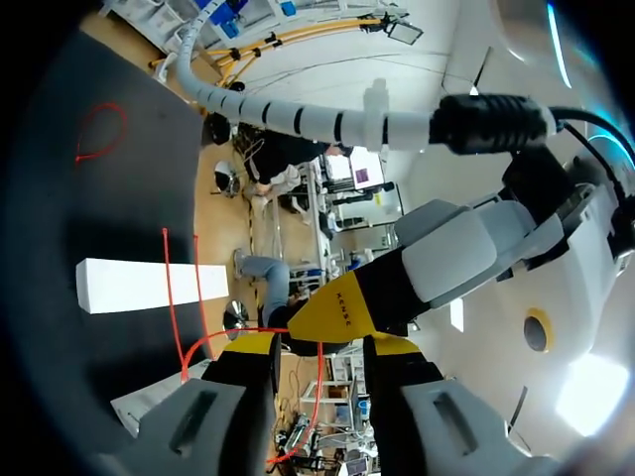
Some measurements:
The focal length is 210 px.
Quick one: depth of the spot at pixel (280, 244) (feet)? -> 8.9 feet
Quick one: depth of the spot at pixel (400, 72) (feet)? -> 6.0 feet
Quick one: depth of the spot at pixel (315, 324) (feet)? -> 0.3 feet
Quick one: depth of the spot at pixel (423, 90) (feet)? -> 6.9 feet
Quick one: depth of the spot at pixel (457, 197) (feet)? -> 8.5 feet
